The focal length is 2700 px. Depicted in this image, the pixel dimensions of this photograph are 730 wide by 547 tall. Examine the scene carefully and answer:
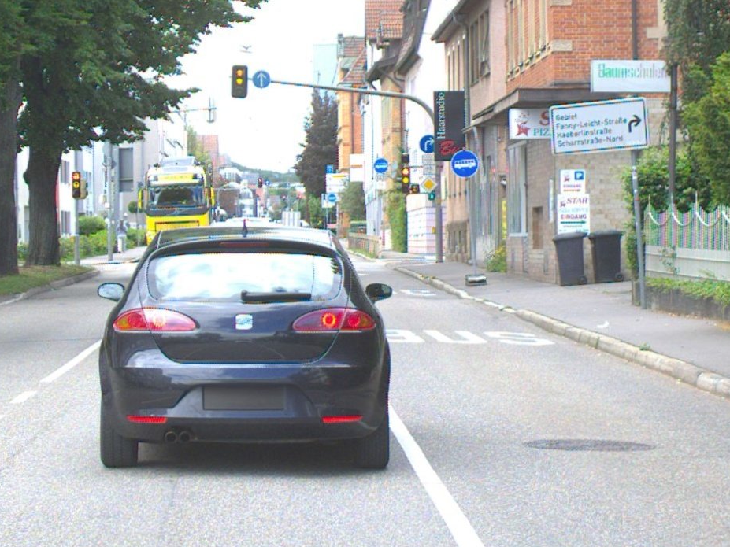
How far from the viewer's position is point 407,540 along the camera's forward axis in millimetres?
12934

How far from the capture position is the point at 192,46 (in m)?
74.4

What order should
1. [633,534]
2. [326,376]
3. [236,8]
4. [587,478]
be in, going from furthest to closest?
1. [236,8]
2. [587,478]
3. [326,376]
4. [633,534]

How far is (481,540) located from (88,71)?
60.0 meters

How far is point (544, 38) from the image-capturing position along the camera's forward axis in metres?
62.5

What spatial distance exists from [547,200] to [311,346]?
156ft

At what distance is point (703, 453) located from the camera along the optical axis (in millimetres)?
17891

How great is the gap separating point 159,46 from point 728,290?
40061 mm

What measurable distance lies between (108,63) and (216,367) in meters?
54.6

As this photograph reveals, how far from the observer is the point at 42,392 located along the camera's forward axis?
24.2m

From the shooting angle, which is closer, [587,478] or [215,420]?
[215,420]

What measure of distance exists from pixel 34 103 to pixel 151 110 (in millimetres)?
11265

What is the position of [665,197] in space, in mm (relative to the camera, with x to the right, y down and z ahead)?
(5334, -1337, 48369)

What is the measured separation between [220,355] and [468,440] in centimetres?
398

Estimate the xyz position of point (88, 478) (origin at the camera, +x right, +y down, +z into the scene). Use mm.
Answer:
(-1620, 1193, 15782)

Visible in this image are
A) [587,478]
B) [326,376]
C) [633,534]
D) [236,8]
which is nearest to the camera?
[633,534]

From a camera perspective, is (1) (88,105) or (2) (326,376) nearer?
(2) (326,376)

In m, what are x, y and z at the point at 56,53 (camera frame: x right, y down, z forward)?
(-7.89, -5.60, 68.77)

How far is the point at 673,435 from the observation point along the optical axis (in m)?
19.4

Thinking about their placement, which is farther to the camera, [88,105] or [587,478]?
[88,105]

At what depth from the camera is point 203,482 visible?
15.6 m

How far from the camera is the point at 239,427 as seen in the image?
49.4 ft

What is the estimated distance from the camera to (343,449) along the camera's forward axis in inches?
601
